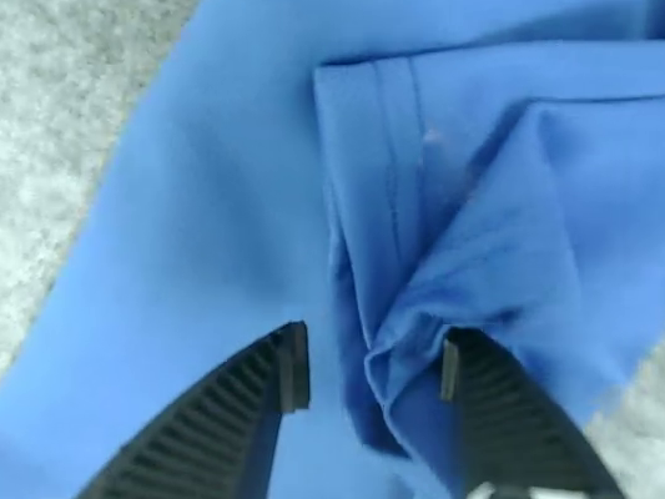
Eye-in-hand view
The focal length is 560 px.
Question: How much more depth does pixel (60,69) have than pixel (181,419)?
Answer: 1.5 in

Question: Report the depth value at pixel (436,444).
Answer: 5.0 in

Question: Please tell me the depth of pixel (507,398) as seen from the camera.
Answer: 4.0 in

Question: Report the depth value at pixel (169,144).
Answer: 5.4 in

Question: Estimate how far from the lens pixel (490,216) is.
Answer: 4.9 in

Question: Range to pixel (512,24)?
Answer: 4.7 in

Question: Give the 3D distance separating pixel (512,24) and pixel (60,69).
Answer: 4.1 in

